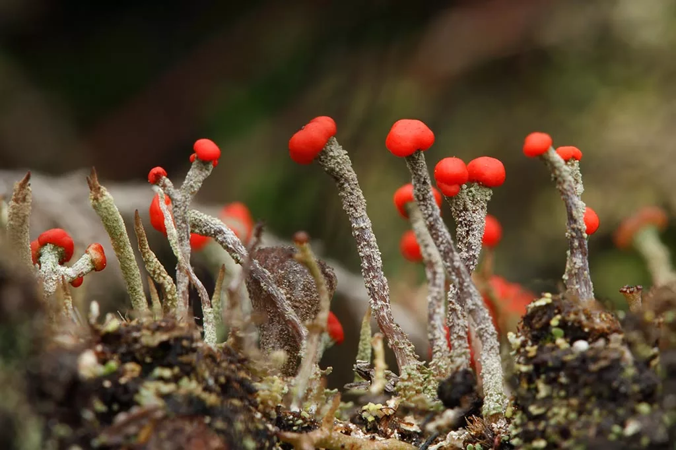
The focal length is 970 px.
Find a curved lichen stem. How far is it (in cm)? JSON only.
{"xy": [462, 288], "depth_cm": 7.2}
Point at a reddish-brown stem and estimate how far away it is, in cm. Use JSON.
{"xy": [254, 267], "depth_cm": 7.8}
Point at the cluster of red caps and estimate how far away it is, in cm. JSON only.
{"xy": [566, 154], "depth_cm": 7.5}
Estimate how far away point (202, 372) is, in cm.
6.6
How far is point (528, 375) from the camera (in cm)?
6.8
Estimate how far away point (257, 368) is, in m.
0.071
